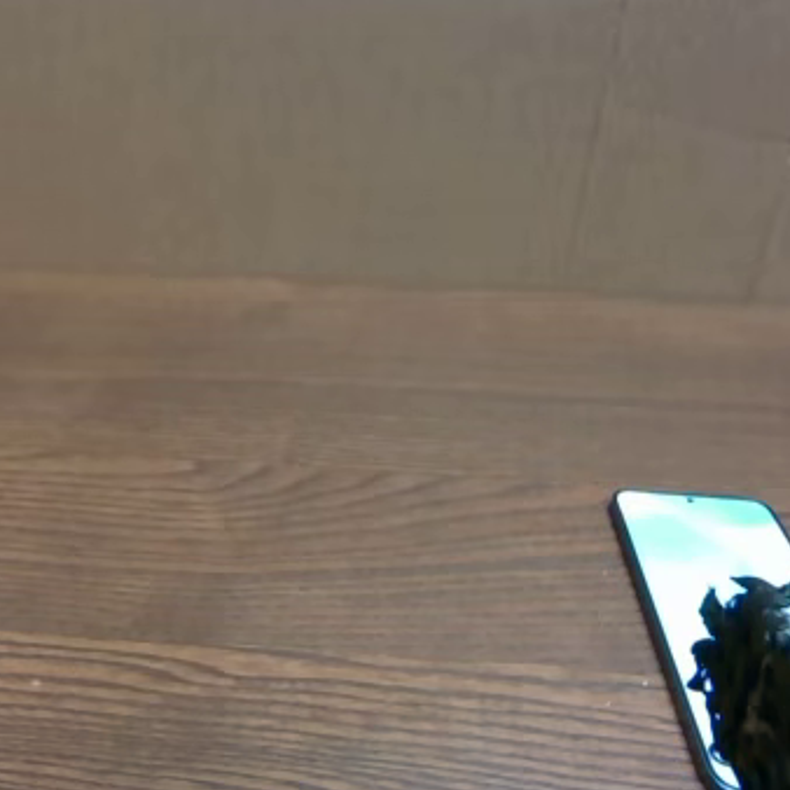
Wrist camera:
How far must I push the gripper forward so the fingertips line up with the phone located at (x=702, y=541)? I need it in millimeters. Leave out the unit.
208
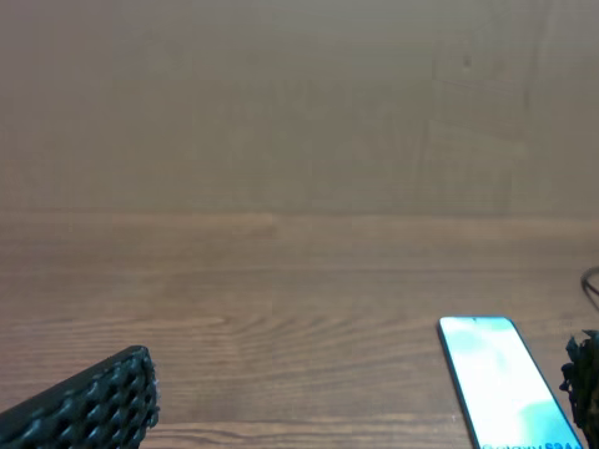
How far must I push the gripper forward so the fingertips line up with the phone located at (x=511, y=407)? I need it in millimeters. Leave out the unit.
149
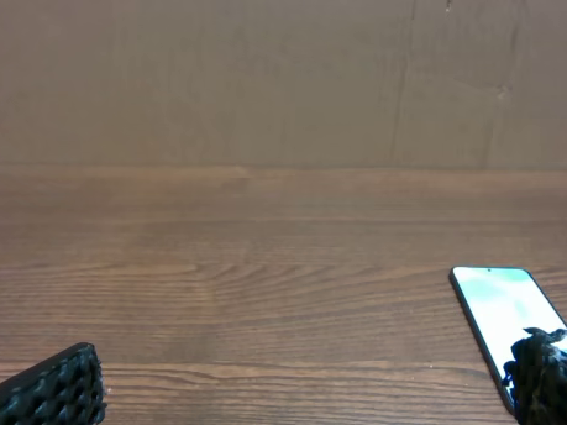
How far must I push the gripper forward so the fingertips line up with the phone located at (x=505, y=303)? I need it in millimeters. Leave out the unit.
212
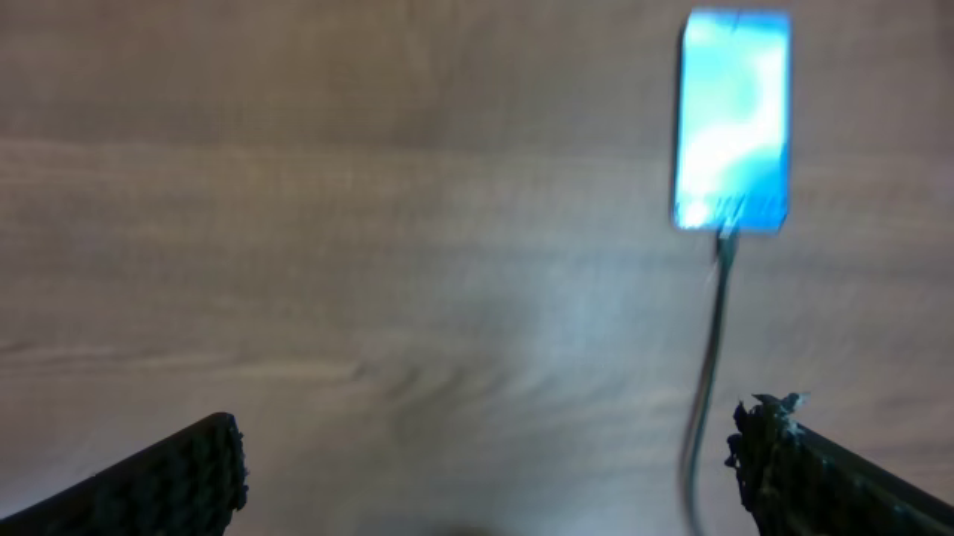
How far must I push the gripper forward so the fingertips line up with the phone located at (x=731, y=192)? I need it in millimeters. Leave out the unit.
257
